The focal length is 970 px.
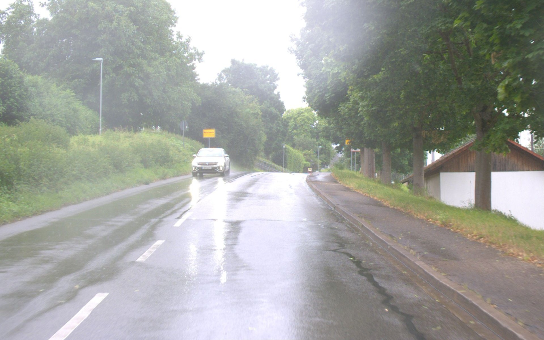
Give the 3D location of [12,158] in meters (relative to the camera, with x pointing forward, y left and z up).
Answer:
(23.34, 6.20, 0.19)

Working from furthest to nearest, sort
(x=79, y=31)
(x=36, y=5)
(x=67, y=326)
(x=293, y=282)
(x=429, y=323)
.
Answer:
(x=36, y=5)
(x=79, y=31)
(x=293, y=282)
(x=429, y=323)
(x=67, y=326)

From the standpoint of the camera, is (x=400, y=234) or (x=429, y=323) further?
(x=400, y=234)

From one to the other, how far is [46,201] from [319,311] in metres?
15.3

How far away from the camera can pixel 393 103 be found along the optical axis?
90.0 ft

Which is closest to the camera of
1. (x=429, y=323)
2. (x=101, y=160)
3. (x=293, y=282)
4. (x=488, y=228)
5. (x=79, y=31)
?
(x=429, y=323)

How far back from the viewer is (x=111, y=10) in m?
69.9

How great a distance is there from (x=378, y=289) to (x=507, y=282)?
142 centimetres

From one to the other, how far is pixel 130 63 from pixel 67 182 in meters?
43.7

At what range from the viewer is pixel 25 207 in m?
21.2

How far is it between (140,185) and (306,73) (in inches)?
718

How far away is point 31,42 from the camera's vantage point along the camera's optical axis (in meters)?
71.2

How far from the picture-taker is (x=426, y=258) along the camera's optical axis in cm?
1333

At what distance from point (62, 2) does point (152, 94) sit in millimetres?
9331

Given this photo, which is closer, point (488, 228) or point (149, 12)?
point (488, 228)

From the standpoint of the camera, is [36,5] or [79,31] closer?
[79,31]

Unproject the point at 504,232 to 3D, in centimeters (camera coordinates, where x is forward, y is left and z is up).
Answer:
(1551, -374, -105)

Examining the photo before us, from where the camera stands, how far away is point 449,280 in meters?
11.1

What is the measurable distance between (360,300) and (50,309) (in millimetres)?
3126

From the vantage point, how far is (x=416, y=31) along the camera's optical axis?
25.1 m

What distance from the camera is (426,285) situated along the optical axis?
11305mm

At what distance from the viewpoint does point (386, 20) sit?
2255cm

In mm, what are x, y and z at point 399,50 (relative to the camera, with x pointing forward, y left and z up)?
(24823, -3302, 2942)
